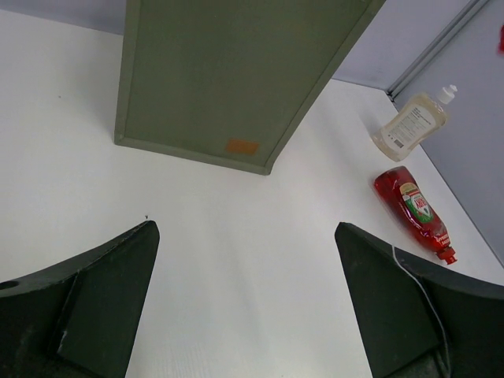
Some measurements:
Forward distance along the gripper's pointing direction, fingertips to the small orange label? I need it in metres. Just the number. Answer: 0.277
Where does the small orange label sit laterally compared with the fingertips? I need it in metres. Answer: left: 0.016
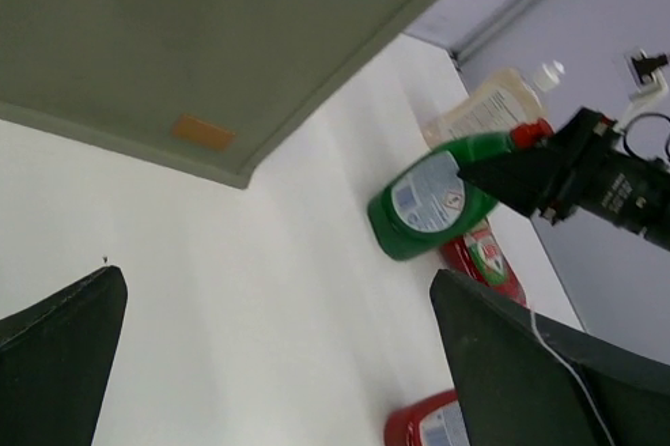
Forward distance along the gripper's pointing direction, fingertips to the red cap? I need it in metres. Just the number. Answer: 0.265
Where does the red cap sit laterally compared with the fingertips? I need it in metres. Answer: right: 0.207
